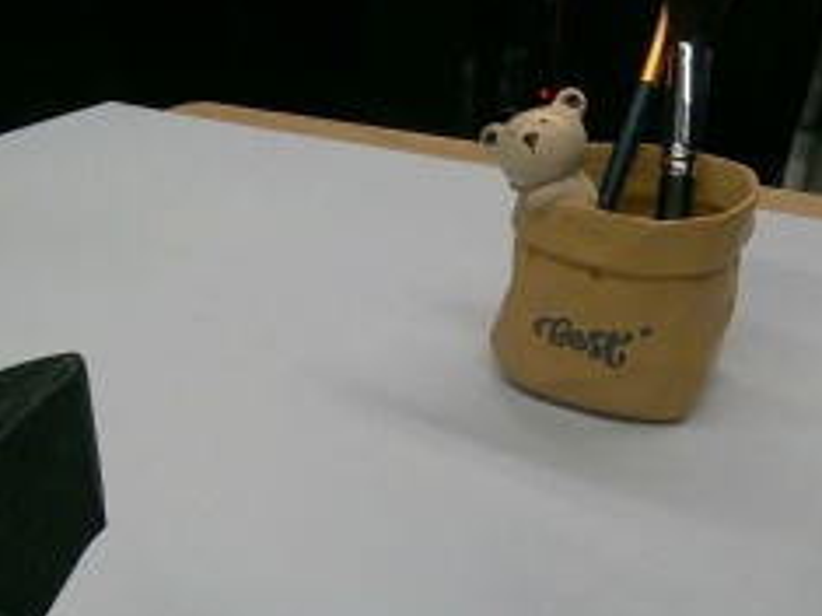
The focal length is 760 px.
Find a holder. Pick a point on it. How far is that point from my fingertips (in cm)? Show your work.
Where the fingertips would meet: pixel (460, 394), depth: about 11.2 cm
Holder: pixel (620, 295), depth: about 23.8 cm
Forward = object depth - fingertip depth = 23.8 - 11.2 = 12.6 cm
Right of the fingertips: about 6.0 cm
Down from the fingertips: about -2.3 cm
Straight-line distance = sqrt(forward^2 + right^2 + down^2) = sqrt(12.6^2 + 6.0^2 + (-2.3)^2) = 14.1 cm
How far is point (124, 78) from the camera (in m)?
1.487
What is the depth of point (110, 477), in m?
0.256
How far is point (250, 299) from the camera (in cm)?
36.0
